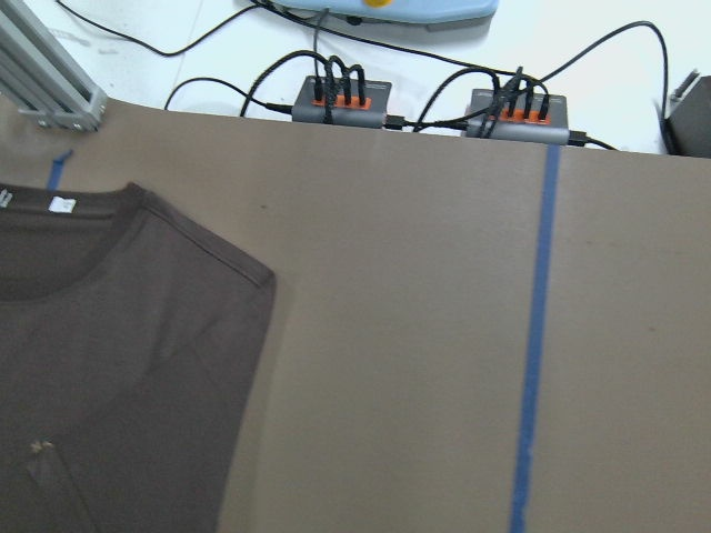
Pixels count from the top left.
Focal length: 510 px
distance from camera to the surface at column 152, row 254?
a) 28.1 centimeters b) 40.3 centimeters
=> b)
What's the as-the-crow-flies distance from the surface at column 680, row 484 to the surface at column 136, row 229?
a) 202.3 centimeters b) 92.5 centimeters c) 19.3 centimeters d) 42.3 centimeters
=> d)
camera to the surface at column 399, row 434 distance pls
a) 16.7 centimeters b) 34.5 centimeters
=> b)
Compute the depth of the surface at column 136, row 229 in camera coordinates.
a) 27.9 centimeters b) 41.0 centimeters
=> b)
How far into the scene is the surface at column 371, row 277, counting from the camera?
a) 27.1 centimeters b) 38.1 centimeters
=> b)
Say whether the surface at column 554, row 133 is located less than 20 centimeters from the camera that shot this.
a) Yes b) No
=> b)
